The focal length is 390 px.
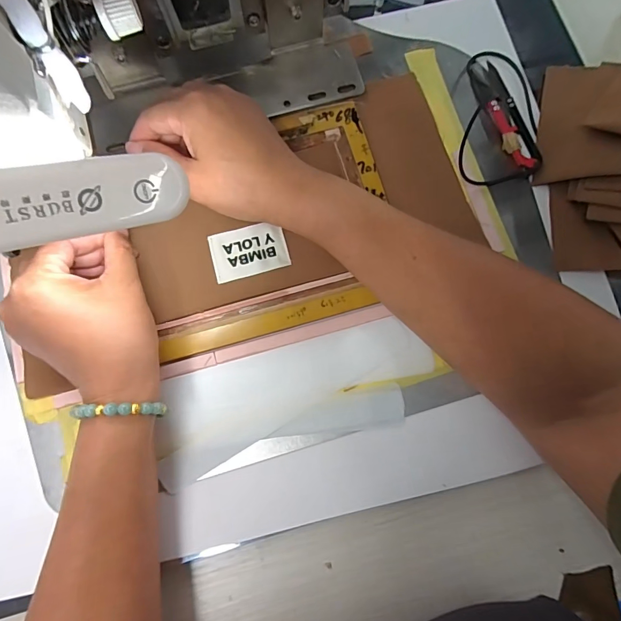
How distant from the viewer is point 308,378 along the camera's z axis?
0.291m

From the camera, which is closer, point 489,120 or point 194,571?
point 194,571

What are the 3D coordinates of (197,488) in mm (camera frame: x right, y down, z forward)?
(-81, 127, 281)

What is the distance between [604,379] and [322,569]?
22.1 cm

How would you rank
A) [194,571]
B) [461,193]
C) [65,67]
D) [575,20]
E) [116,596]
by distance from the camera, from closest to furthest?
[65,67] < [116,596] < [194,571] < [461,193] < [575,20]

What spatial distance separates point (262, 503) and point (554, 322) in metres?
0.231

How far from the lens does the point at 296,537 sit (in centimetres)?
28.6

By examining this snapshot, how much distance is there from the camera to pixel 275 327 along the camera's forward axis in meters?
0.295

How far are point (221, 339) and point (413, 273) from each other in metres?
0.147

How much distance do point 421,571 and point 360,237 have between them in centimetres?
23.5

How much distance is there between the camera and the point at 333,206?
0.807 ft

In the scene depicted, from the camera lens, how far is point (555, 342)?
225mm

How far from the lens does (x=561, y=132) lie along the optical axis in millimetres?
309

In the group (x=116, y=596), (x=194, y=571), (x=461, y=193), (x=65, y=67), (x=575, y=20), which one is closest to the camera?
(x=65, y=67)

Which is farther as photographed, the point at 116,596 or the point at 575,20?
the point at 575,20

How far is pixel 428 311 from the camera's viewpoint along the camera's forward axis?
0.246 metres

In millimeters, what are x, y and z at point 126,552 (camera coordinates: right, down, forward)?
(-107, 140, 227)

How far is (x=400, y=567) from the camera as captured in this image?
10.84 inches

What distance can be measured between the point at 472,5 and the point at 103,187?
376 millimetres

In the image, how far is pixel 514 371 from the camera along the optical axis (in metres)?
0.234

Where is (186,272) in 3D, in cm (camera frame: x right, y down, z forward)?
(-9.6, -3.0, 30.4)

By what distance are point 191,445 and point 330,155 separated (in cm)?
24.9

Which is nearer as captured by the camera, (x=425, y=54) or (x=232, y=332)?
(x=232, y=332)
